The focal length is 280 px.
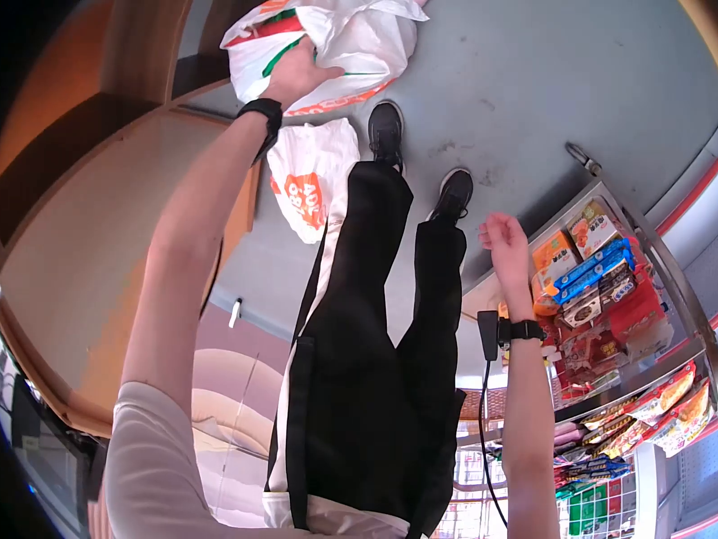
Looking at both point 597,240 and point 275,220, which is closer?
point 597,240

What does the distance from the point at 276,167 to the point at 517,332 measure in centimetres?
73.9

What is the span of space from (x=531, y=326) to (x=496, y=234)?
149 mm

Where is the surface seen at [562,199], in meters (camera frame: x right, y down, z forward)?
(0.660, -0.240, 0.704)

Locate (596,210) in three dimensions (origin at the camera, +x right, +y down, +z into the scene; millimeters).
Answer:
(605, -163, 504)

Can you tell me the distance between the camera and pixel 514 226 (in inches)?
14.97

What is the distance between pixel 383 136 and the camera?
2.236 feet

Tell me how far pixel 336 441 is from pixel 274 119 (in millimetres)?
435

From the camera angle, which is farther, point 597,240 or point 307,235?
point 307,235

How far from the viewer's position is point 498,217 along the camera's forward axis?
411mm

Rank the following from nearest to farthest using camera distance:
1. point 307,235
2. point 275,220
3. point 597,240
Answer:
point 597,240
point 307,235
point 275,220

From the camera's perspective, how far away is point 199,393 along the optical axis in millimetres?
1332

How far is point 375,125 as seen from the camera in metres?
0.68

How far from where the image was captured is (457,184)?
30.10 inches

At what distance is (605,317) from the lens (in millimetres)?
538

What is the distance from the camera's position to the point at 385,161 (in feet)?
2.25

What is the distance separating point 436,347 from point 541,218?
0.70 m

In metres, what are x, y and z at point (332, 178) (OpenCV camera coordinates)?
(-0.083, -0.268, 0.790)

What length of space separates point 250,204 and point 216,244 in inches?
32.68

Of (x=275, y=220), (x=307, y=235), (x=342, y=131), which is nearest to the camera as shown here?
(x=342, y=131)

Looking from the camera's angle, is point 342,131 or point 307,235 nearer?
point 342,131

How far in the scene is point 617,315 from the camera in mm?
458

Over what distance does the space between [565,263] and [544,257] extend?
91 mm
